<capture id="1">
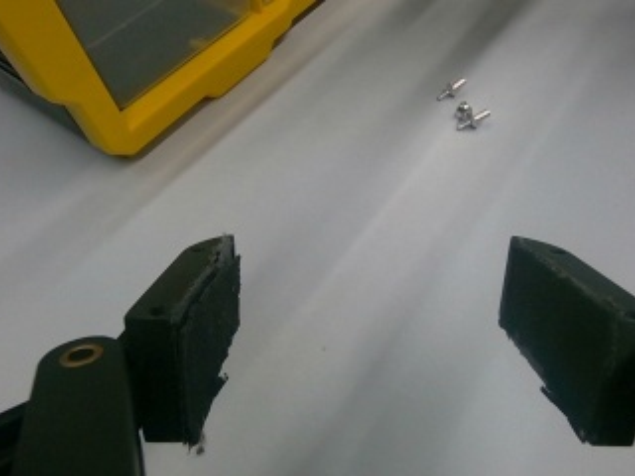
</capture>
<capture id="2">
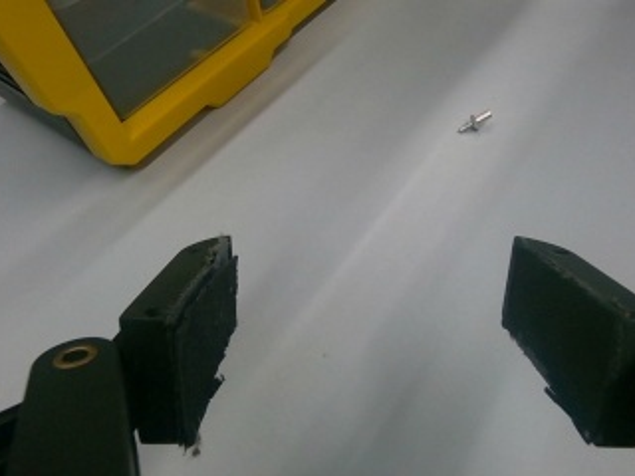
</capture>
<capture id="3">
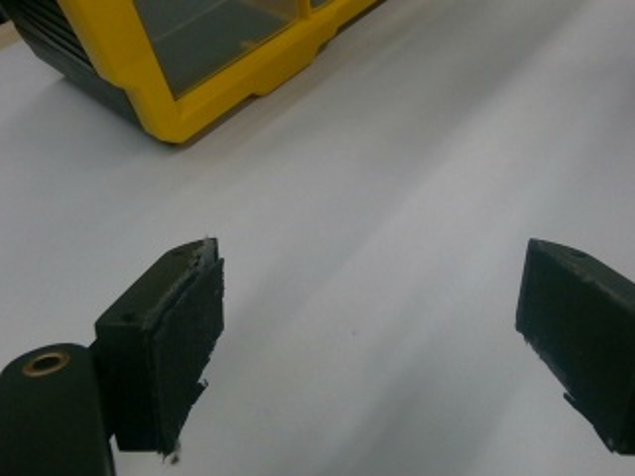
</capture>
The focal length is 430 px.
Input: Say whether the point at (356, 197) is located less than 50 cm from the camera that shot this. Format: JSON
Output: {"result": true}
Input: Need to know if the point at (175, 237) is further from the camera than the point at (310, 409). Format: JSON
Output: {"result": true}
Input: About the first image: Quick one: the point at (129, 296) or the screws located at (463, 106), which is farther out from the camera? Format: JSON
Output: {"result": "screws located at (463, 106)"}
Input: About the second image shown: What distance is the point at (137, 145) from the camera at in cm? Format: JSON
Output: {"result_cm": 24.6}
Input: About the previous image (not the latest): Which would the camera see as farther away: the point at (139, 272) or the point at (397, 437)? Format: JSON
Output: {"result": "point at (139, 272)"}
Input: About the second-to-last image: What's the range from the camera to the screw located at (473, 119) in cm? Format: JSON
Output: {"result_cm": 25.0}
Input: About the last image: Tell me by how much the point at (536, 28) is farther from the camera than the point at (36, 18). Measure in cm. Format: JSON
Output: {"result_cm": 6.9}
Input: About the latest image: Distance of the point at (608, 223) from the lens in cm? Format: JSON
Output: {"result_cm": 21.4}
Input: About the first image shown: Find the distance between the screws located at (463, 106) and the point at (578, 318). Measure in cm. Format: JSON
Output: {"result_cm": 20.6}
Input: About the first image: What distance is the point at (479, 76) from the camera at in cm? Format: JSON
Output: {"result_cm": 27.5}
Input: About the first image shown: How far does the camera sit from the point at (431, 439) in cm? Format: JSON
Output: {"result_cm": 16.7}
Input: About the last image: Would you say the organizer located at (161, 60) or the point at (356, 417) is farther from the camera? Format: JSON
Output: {"result": "organizer located at (161, 60)"}
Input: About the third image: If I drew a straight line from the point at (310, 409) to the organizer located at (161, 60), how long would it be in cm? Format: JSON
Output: {"result_cm": 19.0}
